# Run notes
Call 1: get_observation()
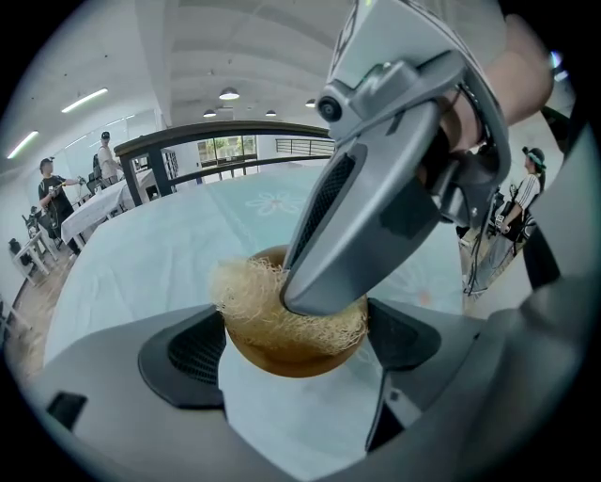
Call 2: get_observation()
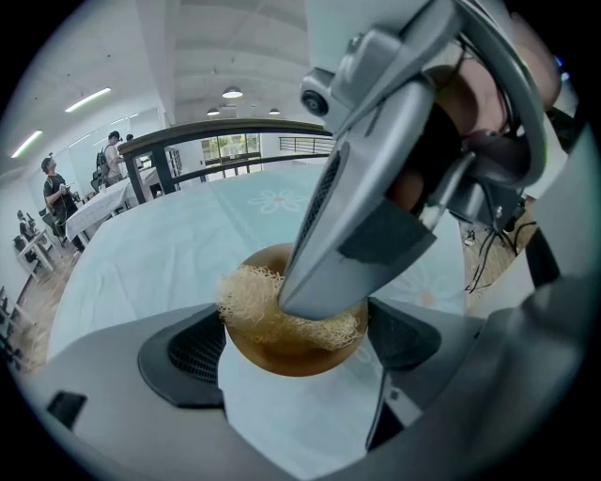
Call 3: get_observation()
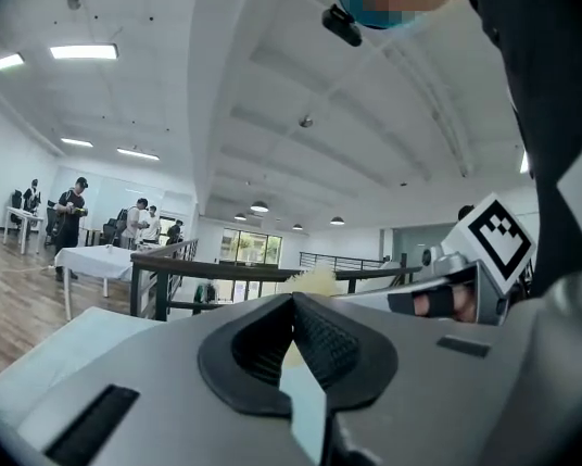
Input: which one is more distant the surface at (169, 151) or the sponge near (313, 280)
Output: The surface at (169, 151).
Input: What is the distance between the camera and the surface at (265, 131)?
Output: ~328.0 cm.
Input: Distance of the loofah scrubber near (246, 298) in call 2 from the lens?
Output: ~9.6 cm.
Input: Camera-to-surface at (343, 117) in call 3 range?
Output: ~266.8 cm.
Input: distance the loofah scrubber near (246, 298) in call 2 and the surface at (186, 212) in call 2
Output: ~35.9 cm.
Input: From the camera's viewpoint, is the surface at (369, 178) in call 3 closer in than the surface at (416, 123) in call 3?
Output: No.
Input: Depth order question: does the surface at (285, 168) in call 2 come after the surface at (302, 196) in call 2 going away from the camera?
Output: Yes.
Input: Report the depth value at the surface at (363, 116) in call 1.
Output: ~7.9 cm.
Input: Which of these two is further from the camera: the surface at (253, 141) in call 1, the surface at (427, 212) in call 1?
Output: The surface at (253, 141) in call 1.
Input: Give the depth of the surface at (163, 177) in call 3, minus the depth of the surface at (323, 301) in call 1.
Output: 403.3 cm.
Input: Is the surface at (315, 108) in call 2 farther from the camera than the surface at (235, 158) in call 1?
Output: No.
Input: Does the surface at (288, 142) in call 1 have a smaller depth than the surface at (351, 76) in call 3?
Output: No.
